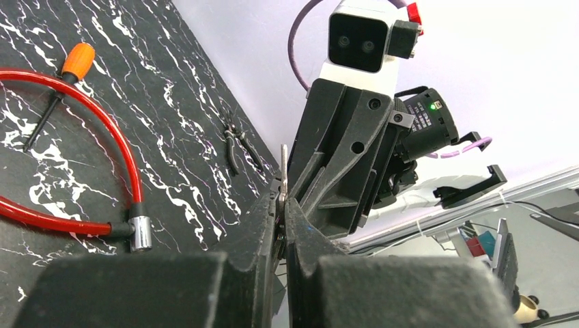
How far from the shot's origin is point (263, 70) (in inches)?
29.67

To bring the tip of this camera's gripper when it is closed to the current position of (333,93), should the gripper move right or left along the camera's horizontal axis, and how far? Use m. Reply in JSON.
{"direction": "right", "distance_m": 0.036}

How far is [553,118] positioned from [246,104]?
28.15 inches

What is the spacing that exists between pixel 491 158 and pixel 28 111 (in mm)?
872

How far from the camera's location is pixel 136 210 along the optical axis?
36.6 cm

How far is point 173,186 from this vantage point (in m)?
0.460

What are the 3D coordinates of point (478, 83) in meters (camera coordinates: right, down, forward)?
(0.435, -0.187, 0.652)

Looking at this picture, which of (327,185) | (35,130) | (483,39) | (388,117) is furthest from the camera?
(483,39)

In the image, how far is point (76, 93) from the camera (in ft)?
1.186

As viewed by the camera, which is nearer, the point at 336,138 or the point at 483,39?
the point at 336,138

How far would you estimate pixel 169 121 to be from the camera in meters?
0.521

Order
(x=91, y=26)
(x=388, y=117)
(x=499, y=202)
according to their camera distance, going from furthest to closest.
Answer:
(x=499, y=202), (x=91, y=26), (x=388, y=117)

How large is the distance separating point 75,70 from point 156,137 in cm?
14.2

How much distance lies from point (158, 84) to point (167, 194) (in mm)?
221

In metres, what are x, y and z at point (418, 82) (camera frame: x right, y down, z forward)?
(0.310, -0.195, 0.680)

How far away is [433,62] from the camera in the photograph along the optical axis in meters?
0.657

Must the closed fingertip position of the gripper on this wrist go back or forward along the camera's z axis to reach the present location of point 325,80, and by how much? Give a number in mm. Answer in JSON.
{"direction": "forward", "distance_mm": 56}

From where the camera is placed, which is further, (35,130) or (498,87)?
(498,87)

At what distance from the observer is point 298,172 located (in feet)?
0.586

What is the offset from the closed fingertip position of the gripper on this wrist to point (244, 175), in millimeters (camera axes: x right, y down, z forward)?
(-85, 1, 497)

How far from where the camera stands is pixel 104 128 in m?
0.403

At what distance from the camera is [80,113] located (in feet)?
1.249

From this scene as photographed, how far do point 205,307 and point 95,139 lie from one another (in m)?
0.428

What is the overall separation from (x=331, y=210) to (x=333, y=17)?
13.2 cm

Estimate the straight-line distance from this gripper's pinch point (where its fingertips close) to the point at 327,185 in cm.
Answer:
3.6

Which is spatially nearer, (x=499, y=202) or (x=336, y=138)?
(x=336, y=138)

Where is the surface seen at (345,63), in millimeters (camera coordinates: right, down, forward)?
(46, -78, 223)
